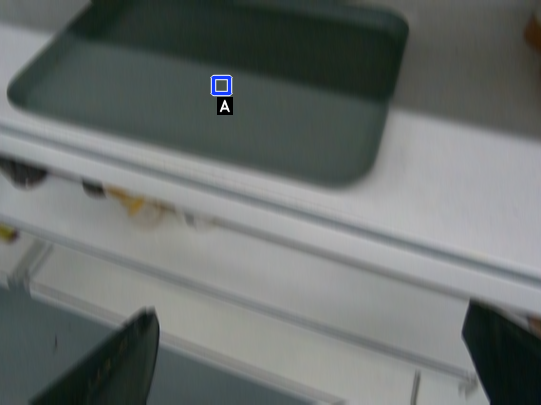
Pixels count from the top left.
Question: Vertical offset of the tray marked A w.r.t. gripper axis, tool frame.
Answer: Up: 1 cm

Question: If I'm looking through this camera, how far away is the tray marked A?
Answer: 38 cm

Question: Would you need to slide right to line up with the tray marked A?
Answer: Nope

